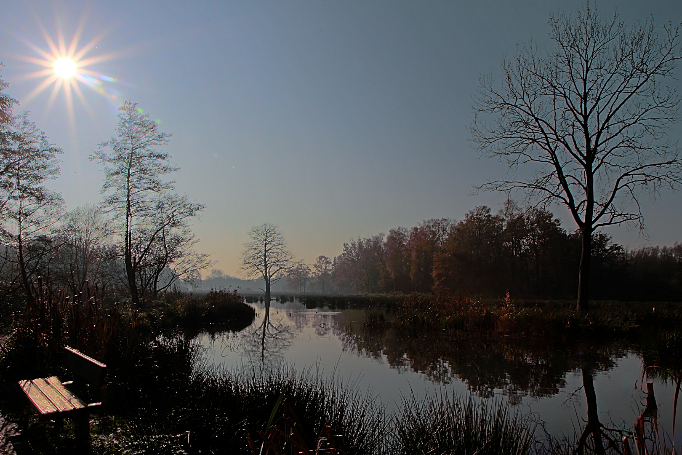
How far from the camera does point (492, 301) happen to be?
74.5 ft

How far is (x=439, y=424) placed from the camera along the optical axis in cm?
362

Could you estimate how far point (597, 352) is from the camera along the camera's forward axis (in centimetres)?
993

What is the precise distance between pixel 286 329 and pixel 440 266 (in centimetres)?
2229

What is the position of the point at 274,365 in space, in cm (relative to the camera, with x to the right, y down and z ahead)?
(-143, 297, 865)

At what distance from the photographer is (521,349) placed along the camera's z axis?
10305 mm

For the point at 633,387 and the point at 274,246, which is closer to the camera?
the point at 633,387

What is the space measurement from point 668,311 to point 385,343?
11.3m

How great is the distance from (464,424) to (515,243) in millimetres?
40609

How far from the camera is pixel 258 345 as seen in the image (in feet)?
40.6

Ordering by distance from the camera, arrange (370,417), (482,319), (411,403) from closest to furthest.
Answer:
1. (370,417)
2. (411,403)
3. (482,319)

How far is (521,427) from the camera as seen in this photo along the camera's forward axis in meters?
3.81

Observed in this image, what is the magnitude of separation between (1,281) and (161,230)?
21.5 feet

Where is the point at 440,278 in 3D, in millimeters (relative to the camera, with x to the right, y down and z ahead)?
(9232, 4704, 37250)

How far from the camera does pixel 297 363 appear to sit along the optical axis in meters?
9.02

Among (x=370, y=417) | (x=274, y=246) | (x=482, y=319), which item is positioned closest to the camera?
(x=370, y=417)

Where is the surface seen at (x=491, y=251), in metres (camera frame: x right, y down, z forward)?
(15.80, 2.54, 42.19)

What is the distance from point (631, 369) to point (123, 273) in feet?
88.7

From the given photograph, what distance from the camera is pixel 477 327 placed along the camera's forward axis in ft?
44.3

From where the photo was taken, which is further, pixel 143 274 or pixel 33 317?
pixel 143 274

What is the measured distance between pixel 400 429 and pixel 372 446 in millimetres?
312

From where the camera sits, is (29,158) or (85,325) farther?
(29,158)

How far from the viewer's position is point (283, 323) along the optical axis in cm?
2058
